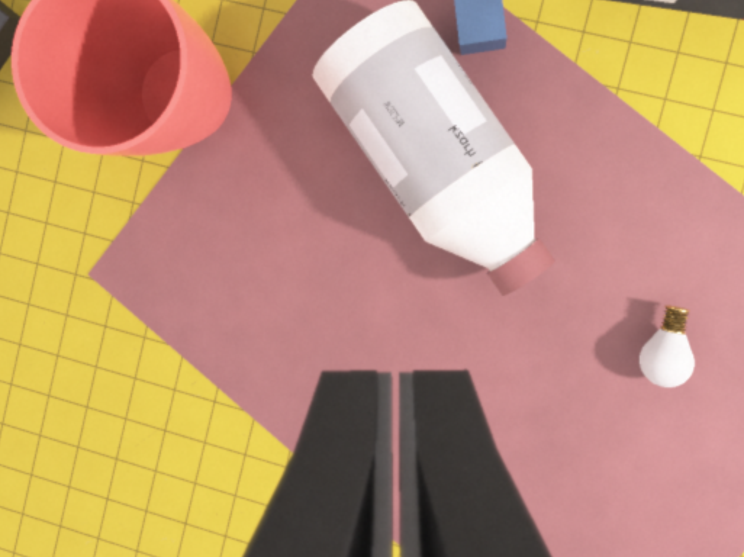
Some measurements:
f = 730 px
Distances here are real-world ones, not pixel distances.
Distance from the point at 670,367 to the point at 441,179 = 0.14 meters
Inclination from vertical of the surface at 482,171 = 71°
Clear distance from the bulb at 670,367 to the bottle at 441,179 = 0.06 meters
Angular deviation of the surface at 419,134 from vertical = 84°
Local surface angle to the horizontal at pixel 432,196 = 28°
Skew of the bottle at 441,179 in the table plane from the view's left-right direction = 55°
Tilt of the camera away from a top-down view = 10°
